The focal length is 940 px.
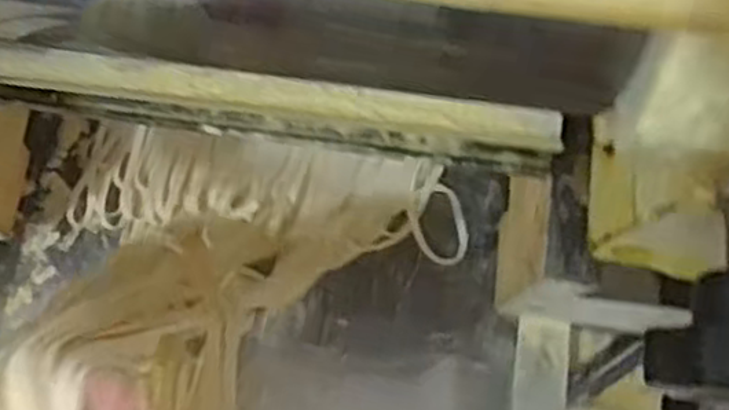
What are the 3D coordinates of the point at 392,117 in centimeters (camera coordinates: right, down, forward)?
(1.2, -3.9, 41.9)

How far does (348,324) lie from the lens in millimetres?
676

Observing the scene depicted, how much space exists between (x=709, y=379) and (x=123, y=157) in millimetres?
467

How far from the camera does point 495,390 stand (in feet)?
2.152

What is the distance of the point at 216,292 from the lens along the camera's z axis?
0.660m

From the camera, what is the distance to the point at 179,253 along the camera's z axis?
656mm

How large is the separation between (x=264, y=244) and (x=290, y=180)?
0.050 m

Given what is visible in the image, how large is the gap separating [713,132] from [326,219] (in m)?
0.400

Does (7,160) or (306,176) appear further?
(306,176)

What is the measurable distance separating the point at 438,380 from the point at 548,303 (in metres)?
0.124

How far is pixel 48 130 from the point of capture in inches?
27.19

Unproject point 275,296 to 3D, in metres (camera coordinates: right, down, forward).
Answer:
(-0.063, 0.064, 0.667)

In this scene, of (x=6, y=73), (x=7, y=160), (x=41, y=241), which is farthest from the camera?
(x=41, y=241)

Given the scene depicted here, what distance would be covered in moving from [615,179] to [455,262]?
273mm

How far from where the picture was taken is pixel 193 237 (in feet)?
2.157

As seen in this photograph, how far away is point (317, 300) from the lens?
0.675m

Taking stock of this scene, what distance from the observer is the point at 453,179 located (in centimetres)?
69.3

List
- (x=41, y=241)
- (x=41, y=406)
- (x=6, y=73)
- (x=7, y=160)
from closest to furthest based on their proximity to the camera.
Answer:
1. (x=41, y=406)
2. (x=6, y=73)
3. (x=7, y=160)
4. (x=41, y=241)

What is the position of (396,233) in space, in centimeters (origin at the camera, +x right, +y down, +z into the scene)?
(2.2, 2.0, 68.1)

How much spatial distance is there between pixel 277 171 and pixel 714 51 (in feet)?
1.408

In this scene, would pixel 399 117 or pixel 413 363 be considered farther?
pixel 413 363

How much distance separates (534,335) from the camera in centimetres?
61.6

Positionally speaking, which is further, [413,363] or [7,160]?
[413,363]
